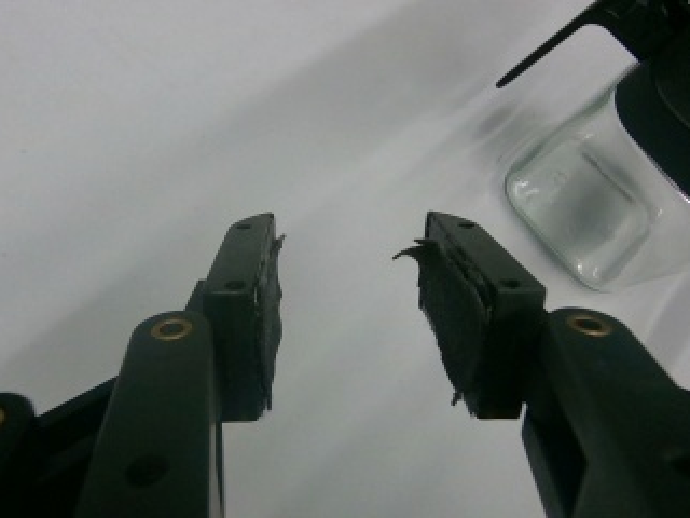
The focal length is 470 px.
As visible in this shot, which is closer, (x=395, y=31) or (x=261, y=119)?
(x=261, y=119)

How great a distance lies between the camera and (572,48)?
0.268 metres

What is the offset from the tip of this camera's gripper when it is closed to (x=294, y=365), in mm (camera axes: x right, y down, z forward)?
(-22, 37, 60)

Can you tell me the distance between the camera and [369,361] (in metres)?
0.180

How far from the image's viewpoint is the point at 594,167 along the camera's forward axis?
0.608 ft

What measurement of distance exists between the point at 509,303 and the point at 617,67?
260mm

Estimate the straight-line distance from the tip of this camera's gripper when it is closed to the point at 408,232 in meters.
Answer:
0.095

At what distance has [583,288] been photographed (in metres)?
0.220

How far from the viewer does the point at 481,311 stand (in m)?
0.081

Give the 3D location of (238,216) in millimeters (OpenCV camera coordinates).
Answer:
(-42, -17, 182)

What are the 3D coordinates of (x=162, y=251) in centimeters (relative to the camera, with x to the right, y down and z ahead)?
(-6.8, -0.3, 17.0)

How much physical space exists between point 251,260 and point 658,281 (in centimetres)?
22.1

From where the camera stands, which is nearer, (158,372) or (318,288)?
(158,372)

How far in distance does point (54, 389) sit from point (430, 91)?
20.1 centimetres

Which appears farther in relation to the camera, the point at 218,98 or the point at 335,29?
the point at 335,29

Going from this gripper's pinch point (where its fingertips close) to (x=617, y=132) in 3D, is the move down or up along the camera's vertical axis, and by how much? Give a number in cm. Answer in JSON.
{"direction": "up", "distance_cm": 4.6}

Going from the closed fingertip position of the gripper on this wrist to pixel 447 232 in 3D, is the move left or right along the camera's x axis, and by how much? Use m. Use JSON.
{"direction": "right", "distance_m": 0.019}

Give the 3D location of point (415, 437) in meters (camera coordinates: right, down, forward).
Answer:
(0.026, 0.066, 0.176)

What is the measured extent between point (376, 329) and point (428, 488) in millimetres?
60

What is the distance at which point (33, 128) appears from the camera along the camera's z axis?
170 millimetres

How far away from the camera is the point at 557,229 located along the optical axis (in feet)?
0.702

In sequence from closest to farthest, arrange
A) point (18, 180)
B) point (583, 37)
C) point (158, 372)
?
point (158, 372)
point (18, 180)
point (583, 37)

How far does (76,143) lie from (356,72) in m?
0.126

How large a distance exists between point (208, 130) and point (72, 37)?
0.068m

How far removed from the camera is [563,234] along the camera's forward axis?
0.213 meters

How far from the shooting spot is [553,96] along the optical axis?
25.1cm

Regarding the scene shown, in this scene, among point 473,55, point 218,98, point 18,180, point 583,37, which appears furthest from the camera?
point 583,37
